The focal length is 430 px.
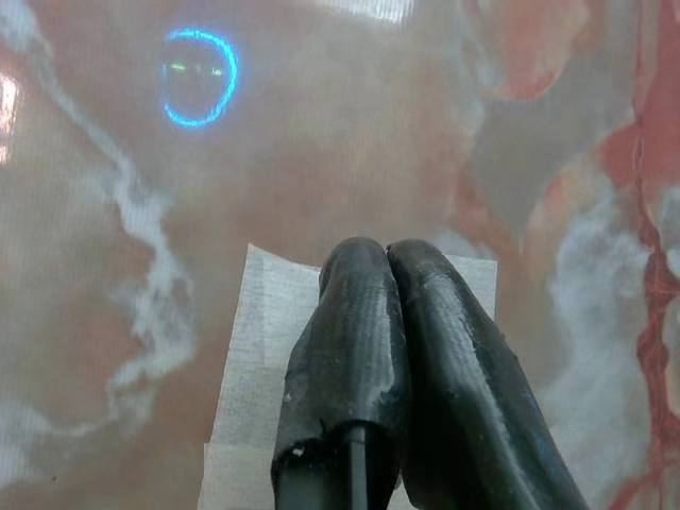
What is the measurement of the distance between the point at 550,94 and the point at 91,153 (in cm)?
15.2

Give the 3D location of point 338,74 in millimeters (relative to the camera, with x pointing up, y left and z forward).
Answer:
(55, 0, 136)

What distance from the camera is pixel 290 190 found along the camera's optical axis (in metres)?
0.134

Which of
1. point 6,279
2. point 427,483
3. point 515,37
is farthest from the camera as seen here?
point 515,37

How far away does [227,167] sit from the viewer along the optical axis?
0.427ft

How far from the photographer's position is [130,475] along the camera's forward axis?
0.417ft

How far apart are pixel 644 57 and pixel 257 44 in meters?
0.141

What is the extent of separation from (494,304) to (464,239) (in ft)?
0.084

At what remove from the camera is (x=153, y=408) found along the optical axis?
128mm

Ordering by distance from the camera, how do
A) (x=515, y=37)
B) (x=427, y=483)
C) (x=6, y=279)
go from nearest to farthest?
(x=427, y=483) < (x=6, y=279) < (x=515, y=37)

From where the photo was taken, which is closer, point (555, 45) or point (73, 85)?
point (73, 85)

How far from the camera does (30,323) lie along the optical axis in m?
0.121

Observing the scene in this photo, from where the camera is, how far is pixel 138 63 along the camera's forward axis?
12.4cm

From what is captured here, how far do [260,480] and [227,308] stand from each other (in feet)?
0.186

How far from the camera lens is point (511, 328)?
0.151 metres

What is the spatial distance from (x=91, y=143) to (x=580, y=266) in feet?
0.550

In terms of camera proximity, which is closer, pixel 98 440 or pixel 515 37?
pixel 98 440

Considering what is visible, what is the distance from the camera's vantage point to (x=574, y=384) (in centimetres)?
15.7

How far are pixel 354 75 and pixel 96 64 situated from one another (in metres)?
0.076

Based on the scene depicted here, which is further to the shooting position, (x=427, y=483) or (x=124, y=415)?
(x=124, y=415)

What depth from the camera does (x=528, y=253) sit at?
0.151m

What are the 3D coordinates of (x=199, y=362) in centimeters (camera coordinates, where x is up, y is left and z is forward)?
(-3.6, 4.3, 13.0)

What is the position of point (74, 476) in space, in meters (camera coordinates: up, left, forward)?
(-0.068, 0.078, 0.124)
